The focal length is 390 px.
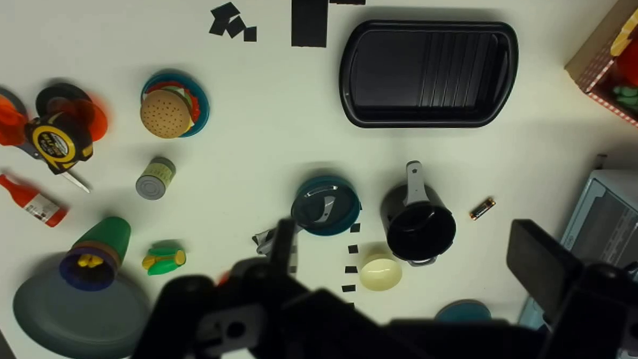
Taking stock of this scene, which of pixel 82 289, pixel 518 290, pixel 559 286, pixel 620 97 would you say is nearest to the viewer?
pixel 559 286

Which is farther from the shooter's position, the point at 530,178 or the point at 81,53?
the point at 530,178

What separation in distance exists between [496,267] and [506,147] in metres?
0.277

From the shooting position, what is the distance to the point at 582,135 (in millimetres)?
651

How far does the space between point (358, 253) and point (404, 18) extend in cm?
42.6

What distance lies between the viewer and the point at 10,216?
679 mm

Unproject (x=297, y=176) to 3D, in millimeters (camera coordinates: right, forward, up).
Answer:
(-37, 666, 5)

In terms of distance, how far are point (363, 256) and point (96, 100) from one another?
0.524 m

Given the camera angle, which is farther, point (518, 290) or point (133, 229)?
point (518, 290)

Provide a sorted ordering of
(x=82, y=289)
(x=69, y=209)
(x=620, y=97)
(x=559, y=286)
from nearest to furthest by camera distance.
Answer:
(x=559, y=286) → (x=620, y=97) → (x=82, y=289) → (x=69, y=209)

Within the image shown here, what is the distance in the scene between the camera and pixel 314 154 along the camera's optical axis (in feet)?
2.120

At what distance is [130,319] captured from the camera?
79.9cm

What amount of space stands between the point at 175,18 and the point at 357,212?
0.402 m

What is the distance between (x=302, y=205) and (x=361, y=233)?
147mm

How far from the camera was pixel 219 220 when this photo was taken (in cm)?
70.3

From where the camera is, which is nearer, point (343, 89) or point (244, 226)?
point (343, 89)

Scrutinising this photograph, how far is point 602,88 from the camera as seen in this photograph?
0.539 m

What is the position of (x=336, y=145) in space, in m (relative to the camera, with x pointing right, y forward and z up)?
(0.029, 0.639, 0.056)

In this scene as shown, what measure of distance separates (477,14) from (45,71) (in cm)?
61.3

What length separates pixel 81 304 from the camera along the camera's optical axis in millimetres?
777

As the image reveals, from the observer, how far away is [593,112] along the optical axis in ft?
2.069

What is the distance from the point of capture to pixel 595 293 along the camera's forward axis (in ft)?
0.312

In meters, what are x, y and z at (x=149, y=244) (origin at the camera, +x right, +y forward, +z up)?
(-0.311, 0.723, -0.119)
